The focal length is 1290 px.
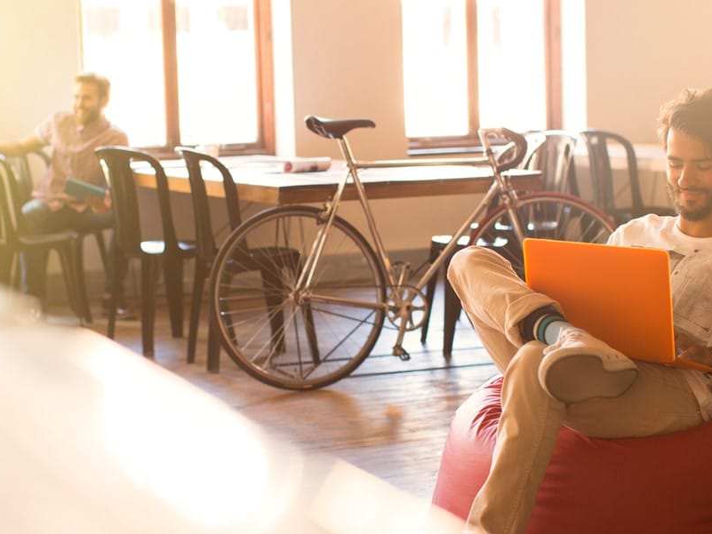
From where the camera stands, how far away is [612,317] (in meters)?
2.53

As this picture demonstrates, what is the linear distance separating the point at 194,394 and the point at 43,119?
2.75 m

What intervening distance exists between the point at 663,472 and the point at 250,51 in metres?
5.52

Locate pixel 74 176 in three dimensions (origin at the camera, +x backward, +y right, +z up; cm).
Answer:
(-630, -138, 45)

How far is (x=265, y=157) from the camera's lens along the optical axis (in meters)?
6.98

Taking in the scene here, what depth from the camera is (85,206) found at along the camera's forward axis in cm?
613

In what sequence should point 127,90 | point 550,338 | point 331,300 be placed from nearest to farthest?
point 550,338 < point 331,300 < point 127,90

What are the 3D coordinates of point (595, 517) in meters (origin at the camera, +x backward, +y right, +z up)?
(-2.54, 0.47, -0.49)

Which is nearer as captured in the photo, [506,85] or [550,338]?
[550,338]

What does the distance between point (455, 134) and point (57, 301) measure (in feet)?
8.99

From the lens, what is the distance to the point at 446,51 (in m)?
8.05

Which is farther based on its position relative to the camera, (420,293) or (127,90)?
(127,90)

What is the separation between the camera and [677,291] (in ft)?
8.79

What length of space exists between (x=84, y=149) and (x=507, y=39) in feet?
10.2

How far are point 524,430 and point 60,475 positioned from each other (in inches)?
63.6

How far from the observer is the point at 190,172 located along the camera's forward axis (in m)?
4.89

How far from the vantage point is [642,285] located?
96.5 inches

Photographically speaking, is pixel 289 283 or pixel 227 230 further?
pixel 227 230

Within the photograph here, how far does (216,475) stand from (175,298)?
221cm

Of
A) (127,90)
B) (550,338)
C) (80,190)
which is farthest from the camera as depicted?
(127,90)

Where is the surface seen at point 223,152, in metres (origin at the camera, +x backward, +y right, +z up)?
(-7.39, -0.76, 0.66)

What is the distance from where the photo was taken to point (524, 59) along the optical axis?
8.29 metres

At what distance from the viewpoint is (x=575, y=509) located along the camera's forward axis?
8.34 ft
